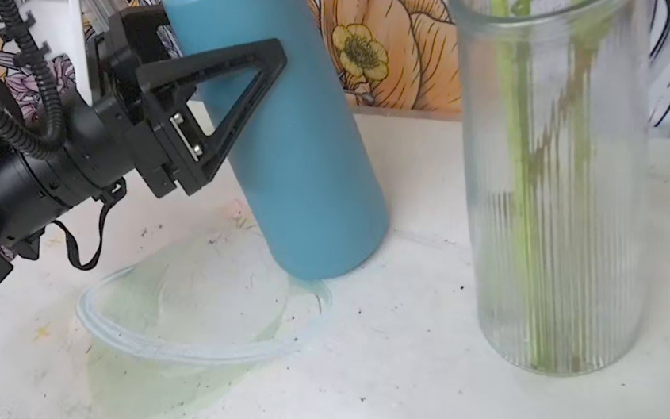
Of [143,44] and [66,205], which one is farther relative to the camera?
[143,44]

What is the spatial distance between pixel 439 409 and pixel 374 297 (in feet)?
0.31

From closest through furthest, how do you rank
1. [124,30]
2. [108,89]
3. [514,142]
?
[514,142] < [108,89] < [124,30]

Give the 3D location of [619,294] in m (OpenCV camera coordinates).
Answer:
(0.142, 0.043, 0.292)

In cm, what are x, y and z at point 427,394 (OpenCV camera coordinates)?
(5.5, 10.8, 33.1)

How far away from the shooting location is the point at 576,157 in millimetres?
252

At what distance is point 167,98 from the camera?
0.899 ft

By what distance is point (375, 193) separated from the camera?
412mm

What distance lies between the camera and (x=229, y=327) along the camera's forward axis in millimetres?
417

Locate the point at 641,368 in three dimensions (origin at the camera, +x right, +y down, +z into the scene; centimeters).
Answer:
(16.3, 8.3, 30.9)

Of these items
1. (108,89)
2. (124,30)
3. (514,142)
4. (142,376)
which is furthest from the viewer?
(142,376)

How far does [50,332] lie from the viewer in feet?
1.58

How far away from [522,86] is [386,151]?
0.883ft

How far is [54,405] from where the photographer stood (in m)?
0.42

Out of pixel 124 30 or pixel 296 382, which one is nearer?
pixel 124 30

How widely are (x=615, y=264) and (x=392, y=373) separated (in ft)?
0.46

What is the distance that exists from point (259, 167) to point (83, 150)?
115mm

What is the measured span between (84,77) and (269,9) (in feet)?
0.35

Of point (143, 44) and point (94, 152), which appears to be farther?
point (143, 44)

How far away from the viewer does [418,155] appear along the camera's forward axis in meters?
0.48

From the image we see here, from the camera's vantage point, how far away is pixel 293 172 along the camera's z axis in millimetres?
360

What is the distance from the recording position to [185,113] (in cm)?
28.3

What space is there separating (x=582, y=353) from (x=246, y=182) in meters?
0.23
